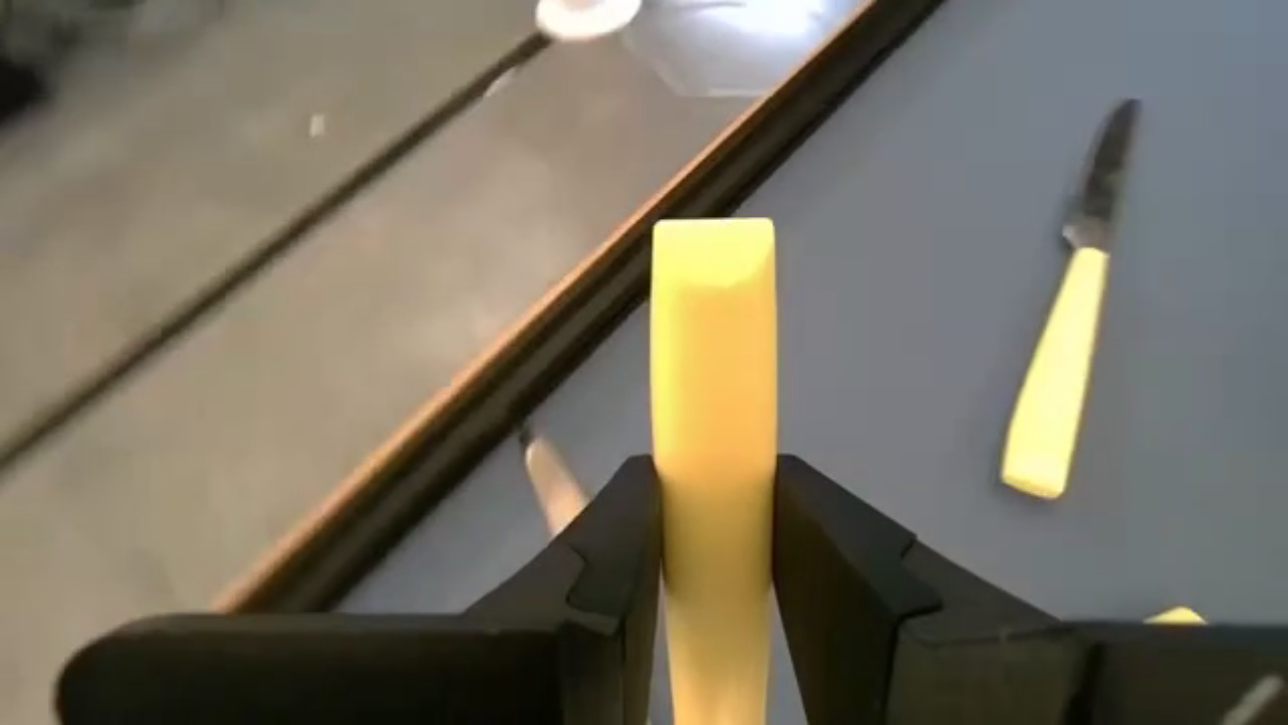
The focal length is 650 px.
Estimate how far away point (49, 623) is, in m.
1.11
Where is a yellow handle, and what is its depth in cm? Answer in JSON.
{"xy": [713, 502], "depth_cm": 9.9}
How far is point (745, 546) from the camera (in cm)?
10.1
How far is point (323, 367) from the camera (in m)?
1.32
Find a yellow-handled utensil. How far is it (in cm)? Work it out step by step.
Location: (713, 383)
Opposite edges: (657, 471), (775, 471)
Size in the image = 775 - 657 = 118 px
Physical size ≈ 1.8 cm
Distance = focal length × physical size / size in the image = 650 × 1.8 / 118 = 9.9 cm
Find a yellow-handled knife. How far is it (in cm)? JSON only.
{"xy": [1063, 345], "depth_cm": 23.8}
